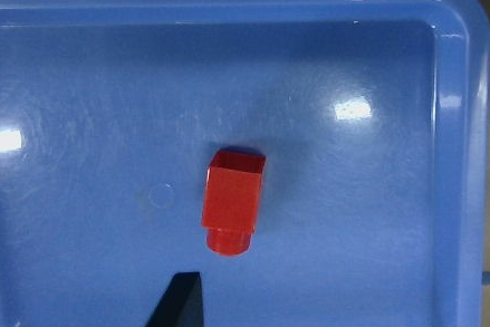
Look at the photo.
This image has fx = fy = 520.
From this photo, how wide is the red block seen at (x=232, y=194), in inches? 1.2
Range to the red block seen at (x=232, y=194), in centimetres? 29.8
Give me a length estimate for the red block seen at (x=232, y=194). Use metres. 0.061
